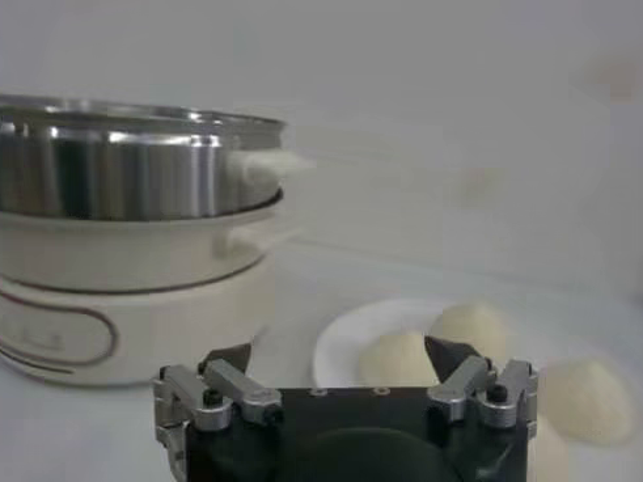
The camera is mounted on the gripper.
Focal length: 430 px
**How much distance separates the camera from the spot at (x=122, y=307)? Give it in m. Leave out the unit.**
0.297

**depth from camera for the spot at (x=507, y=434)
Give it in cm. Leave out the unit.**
14.2

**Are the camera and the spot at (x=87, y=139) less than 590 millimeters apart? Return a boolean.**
True

